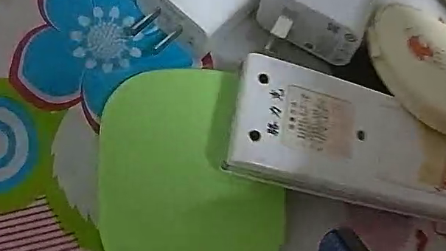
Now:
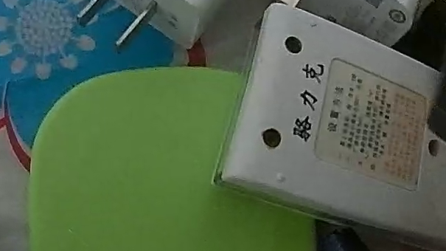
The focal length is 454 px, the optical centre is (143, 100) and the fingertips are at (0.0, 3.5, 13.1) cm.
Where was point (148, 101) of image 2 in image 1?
[176, 88]
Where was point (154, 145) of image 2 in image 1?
[179, 116]
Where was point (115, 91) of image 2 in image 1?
[154, 83]
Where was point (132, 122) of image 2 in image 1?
[165, 101]
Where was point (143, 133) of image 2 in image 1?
[172, 108]
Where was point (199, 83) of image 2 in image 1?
[210, 79]
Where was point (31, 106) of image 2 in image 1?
[98, 90]
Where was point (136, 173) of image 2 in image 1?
[167, 133]
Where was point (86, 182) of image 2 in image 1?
[135, 138]
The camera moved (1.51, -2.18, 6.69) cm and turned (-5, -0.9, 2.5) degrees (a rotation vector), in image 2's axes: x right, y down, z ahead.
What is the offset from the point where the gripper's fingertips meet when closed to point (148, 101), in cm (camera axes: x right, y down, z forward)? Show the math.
Same point in image 1: (176, 88)
Lens distortion: small
Without the rotation = (176, 88) rotated by (5, 0.9, -2.5) degrees = (182, 47)
Parallax in y = 47 - 101 = -54 px
Pixels from centre = 47 - 100 = -53 px
Depth = (focal length * move down - pixels from centre * move ahead) / parallax = (454 * (-2.18) - (-53) * 6.69) / (-54) = (-989.72 - (-354.57)) / (-54) = -635.15 / (-54) = 11.8 cm
Right of the camera = (x - centre x) * depth / focal length = (148 - 143) * 11.8 / 454 = 0.1 cm
Down from the camera = (y - centre y) * depth / focal length = (101 - 100) * 11.8 / 454 = 0.0 cm
From the fingertips = (right, down, depth) - fingertips = (0.1, 0.0, 11.8) - (0.0, 3.5, 13.1) = (0.1, -3.5, -1.3) cm
Between the fingers? no
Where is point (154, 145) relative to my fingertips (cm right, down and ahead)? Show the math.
Same point in image 1: (179, 116)
Lens distortion: small
Without the rotation = (179, 116) rotated by (5, 0.9, -2.5) degrees = (186, 75)
Parallax in y = 75 - 145 = -70 px
Pixels from centre = 75 - 100 = -25 px
Depth = (focal length * move down - pixels from centre * move ahead) / parallax = (454 * (-2.18) - (-25) * 6.69) / (-70) = (-989.72 - (-167.25)) / (-70) = -822.47 / (-70) = 11.7 cm
Right of the camera = (x - centre x) * depth / focal length = (154 - 143) * 11.7 / 454 = 0.3 cm
Down from the camera = (y - centre y) * depth / focal length = (145 - 100) * 11.7 / 454 = 1.2 cm
From the fingertips = (right, down, depth) - fingertips = (0.3, 1.2, 11.7) - (0.0, 3.5, 13.1) = (0.3, -2.3, -1.4) cm
Between the fingers? no
